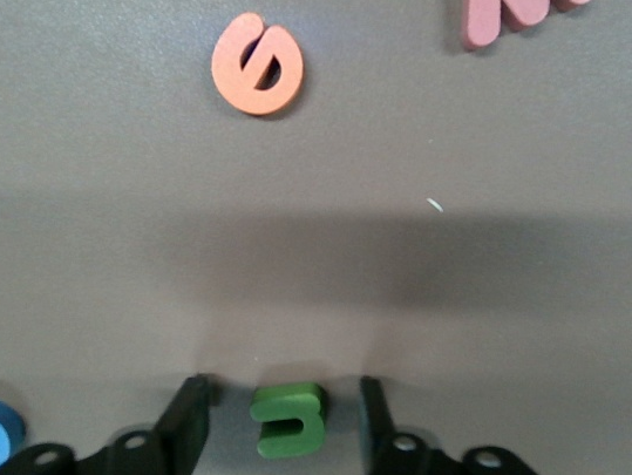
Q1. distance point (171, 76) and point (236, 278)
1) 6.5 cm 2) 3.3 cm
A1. 1

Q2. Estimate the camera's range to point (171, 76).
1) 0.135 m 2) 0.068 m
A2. 1

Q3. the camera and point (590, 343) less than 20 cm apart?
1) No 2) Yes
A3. 2

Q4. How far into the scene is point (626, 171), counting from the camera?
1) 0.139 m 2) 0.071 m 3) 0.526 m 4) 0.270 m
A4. 1

